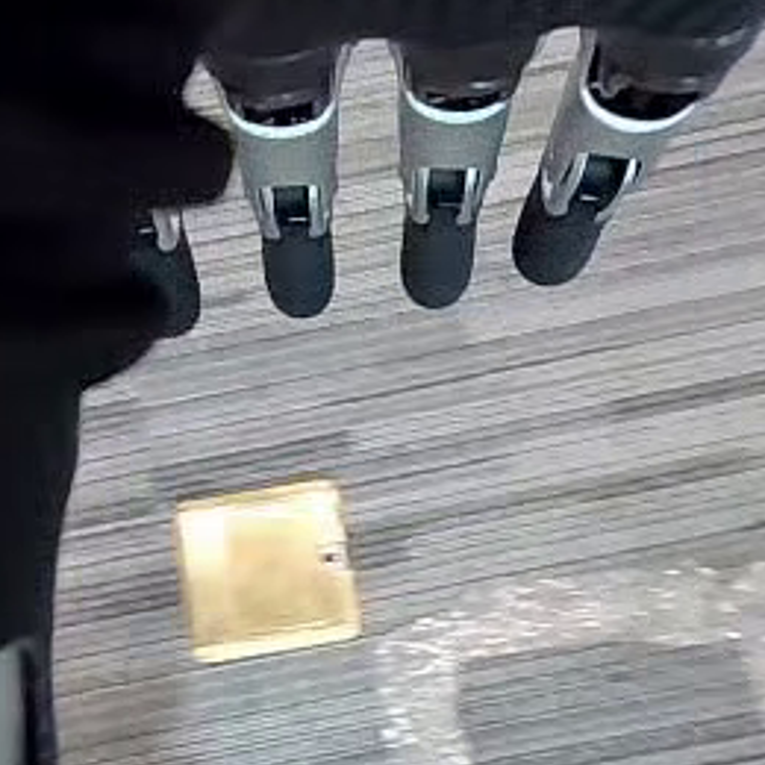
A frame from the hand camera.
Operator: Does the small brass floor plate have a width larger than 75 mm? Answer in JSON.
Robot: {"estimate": true}
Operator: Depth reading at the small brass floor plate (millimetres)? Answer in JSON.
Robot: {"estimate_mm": 589}
